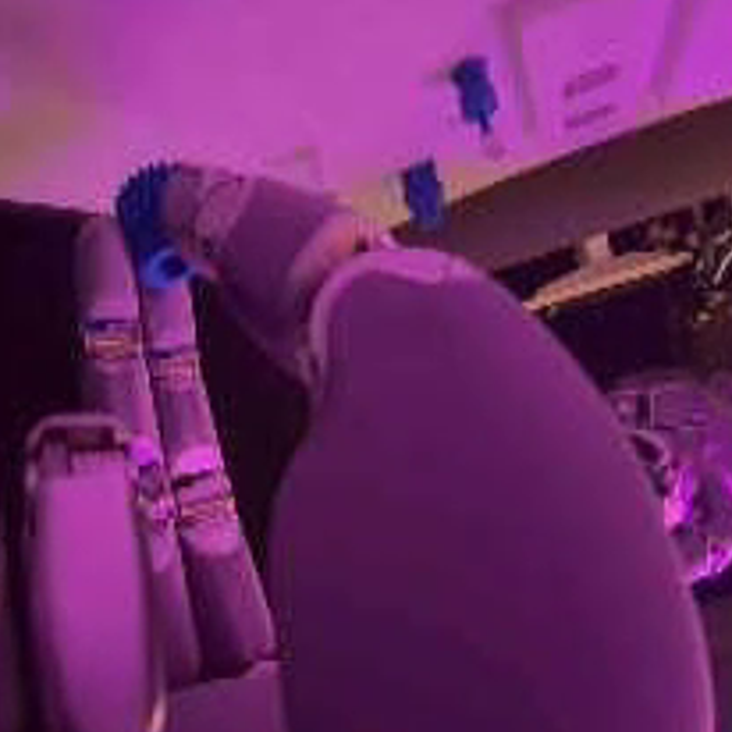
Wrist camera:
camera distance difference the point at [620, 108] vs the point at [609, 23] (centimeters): 7.2
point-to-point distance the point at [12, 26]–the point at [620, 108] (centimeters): 24.8
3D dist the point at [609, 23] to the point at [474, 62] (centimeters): 5.0
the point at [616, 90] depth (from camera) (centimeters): 19.1
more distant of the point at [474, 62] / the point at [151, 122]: point at [474, 62]
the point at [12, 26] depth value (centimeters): 8.1
